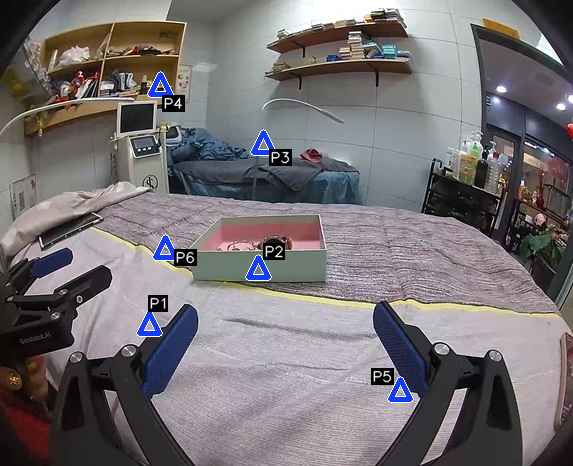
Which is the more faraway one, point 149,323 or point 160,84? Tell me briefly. Point 160,84 is more distant.
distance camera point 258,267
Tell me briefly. Somewhere near 29.1 cm.
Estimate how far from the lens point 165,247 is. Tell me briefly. 39.2 cm from the camera.
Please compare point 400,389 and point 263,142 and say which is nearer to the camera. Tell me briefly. Going with point 400,389.
